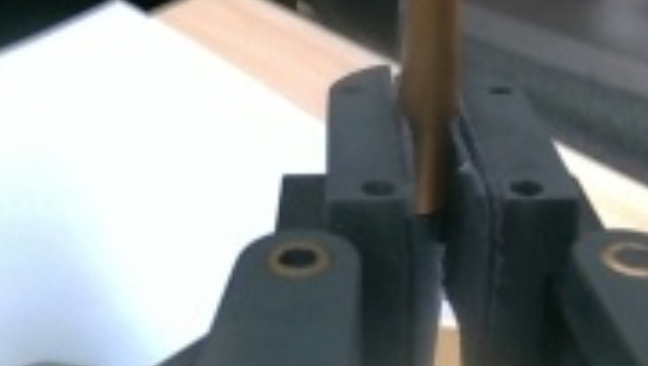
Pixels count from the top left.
**Question:** Report the depth value at the surface at x=247, y=295.
**Answer:** 66 mm

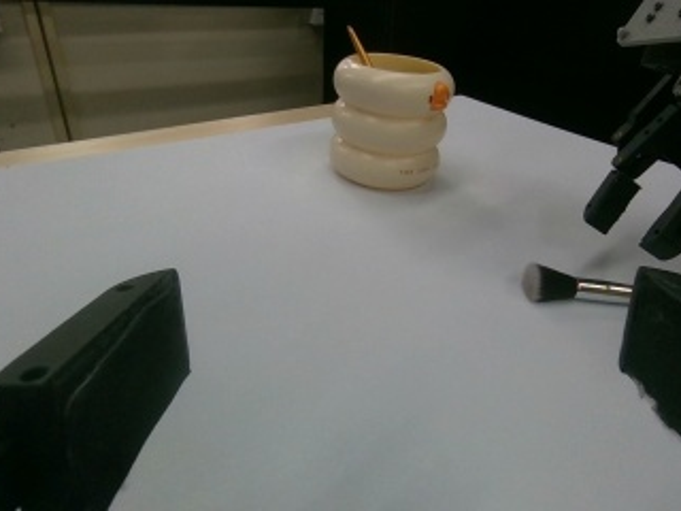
**Question:** Report the depth value at the holder at x=390, y=120.
**Answer:** 367 mm

